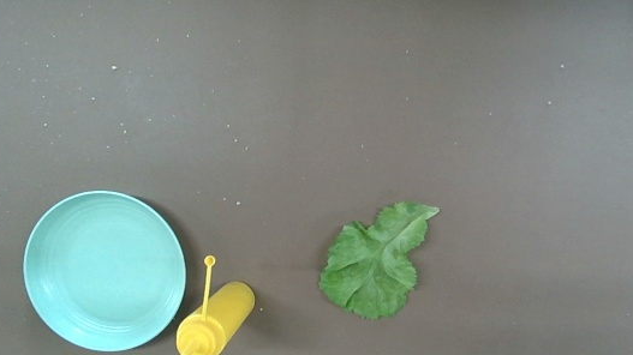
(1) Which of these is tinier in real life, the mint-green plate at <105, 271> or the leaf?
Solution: the leaf
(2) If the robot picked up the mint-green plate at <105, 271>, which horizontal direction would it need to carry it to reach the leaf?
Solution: right
